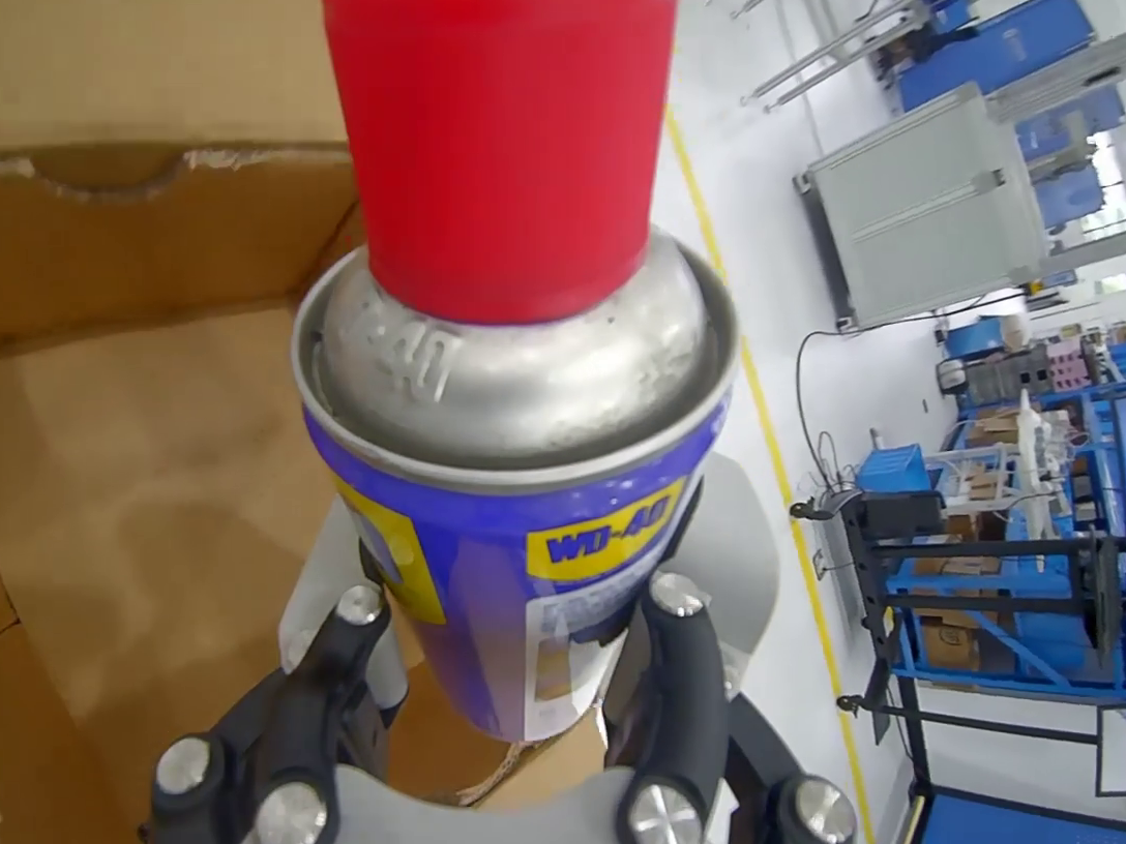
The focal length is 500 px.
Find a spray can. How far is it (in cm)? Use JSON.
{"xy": [513, 377], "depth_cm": 6.0}
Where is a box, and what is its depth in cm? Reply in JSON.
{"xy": [99, 203], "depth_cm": 18.3}
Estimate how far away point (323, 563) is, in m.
0.103
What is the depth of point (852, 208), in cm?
256.8
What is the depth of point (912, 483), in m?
2.456
